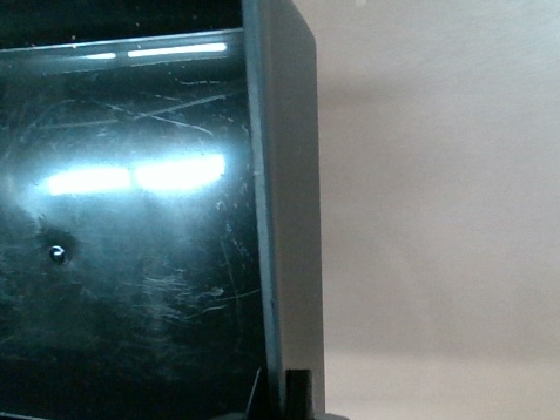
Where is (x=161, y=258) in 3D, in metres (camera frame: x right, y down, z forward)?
(-0.060, 0.025, 0.237)

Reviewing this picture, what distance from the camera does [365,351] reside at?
1.185 feet

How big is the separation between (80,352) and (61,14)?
0.577 ft

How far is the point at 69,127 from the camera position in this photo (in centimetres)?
23.4

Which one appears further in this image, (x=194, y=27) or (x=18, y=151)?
(x=18, y=151)

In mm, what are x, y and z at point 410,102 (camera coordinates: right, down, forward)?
(86, -70, 295)

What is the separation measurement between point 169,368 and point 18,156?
0.137m

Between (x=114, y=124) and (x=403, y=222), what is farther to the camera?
(x=403, y=222)

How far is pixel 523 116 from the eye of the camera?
0.920 ft

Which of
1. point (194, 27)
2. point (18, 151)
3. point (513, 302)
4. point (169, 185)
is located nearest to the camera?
point (194, 27)

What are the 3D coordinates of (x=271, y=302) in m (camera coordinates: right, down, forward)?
(-0.002, 0.024, 0.119)

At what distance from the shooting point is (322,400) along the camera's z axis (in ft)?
0.630

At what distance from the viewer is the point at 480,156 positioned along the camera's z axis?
29.4 cm

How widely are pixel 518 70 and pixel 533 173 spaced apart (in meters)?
0.067

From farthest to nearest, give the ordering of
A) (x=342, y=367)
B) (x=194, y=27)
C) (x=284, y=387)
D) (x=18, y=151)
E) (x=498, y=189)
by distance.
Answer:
(x=342, y=367), (x=498, y=189), (x=18, y=151), (x=194, y=27), (x=284, y=387)

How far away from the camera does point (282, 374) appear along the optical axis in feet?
0.425

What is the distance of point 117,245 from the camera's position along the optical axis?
9.51 inches

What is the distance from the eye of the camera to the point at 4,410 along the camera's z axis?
28.4cm

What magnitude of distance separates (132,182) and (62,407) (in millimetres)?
147

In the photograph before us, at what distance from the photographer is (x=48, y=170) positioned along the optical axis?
24.4 centimetres

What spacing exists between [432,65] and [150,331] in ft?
0.762

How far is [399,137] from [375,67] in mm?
49

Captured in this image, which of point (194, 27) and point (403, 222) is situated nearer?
point (194, 27)
